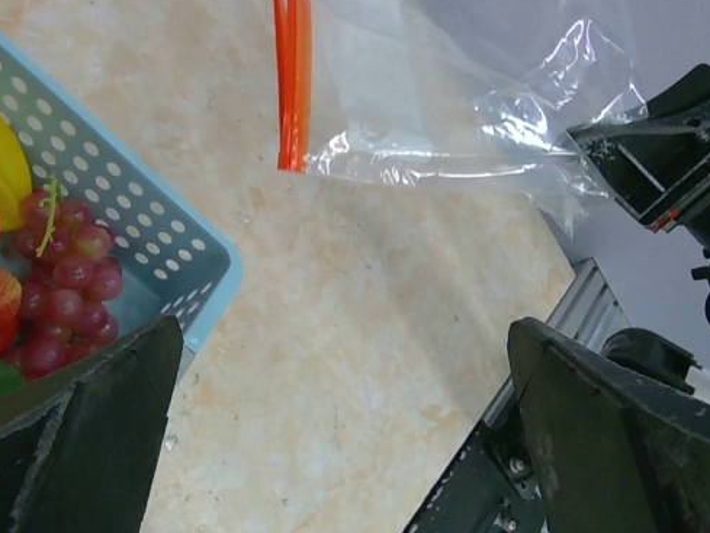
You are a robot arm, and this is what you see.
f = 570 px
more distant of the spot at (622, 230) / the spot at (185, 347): the spot at (622, 230)
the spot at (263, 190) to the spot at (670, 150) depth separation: 0.102 m
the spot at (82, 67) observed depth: 0.382 m
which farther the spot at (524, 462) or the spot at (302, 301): the spot at (524, 462)
